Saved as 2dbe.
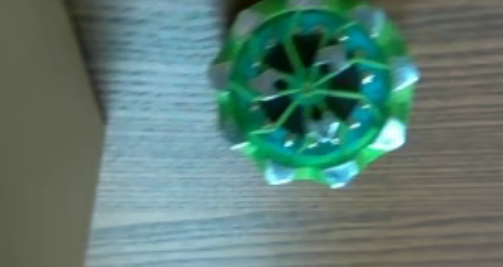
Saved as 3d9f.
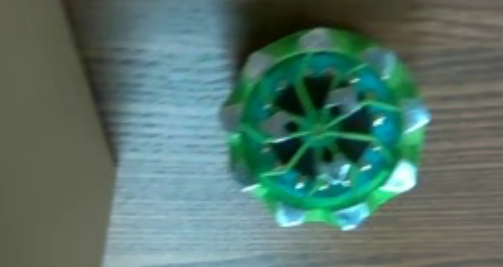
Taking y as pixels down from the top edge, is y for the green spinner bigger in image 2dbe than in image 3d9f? no
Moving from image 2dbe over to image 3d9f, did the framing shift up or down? up
